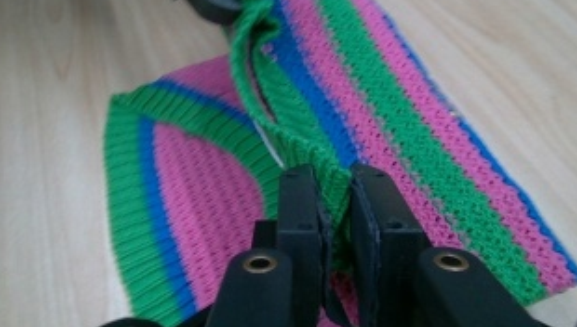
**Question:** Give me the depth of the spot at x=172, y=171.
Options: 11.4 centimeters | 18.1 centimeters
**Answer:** 18.1 centimeters

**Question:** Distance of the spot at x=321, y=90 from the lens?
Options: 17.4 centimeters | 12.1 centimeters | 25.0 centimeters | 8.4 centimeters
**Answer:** 17.4 centimeters

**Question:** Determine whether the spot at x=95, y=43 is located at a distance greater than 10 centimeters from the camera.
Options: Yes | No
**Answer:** Yes

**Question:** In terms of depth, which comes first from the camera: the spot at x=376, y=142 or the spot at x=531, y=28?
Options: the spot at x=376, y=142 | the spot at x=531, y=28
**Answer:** the spot at x=376, y=142

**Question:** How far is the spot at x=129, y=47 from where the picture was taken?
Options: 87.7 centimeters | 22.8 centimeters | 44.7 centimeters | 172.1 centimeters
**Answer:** 22.8 centimeters

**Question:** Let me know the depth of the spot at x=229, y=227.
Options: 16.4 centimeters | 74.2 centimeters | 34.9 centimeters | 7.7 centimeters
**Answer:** 16.4 centimeters

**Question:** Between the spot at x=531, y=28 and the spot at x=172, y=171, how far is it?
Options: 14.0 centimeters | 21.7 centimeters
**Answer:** 21.7 centimeters

